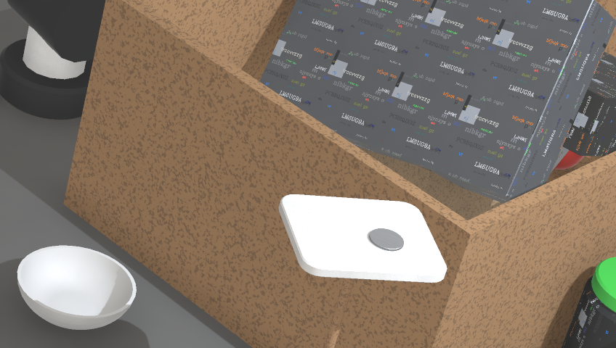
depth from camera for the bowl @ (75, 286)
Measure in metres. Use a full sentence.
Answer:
The bowl @ (75, 286) is at a depth of 1.68 metres.
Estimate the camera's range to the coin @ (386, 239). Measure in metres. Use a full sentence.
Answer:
The coin @ (386, 239) appears at a camera distance of 1.41 metres.
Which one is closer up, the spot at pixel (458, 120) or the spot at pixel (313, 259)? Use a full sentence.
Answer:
Depth-wise, of the spot at pixel (458, 120) and the spot at pixel (313, 259), the nearer is the spot at pixel (313, 259).
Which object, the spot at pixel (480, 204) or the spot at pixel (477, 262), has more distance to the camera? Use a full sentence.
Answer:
When the spot at pixel (480, 204) and the spot at pixel (477, 262) are compared by camera distance, the farther is the spot at pixel (480, 204).
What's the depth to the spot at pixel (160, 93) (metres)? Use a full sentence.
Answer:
Seen from the camera, the spot at pixel (160, 93) lies at a depth of 1.66 metres.
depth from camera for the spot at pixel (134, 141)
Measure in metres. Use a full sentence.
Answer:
The distance between the lens and the spot at pixel (134, 141) is 1.70 metres.
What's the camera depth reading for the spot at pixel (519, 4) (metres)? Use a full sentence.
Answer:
From the lens, the spot at pixel (519, 4) is about 1.72 metres away.
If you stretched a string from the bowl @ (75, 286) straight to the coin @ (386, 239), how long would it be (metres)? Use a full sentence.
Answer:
The distance separating the bowl @ (75, 286) and the coin @ (386, 239) is roughly 0.37 metres.
